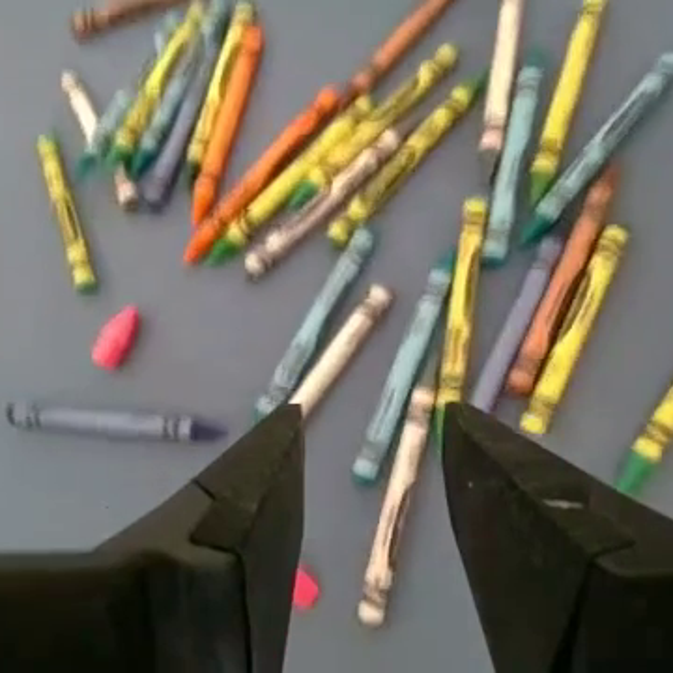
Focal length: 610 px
To line the brown crayon at column 576, row 249 up with the gripper, the robot's other arm would have to move it in this image to the left.
Direction to move the gripper sideways, away from the blue crayon at column 501, row 212: left.
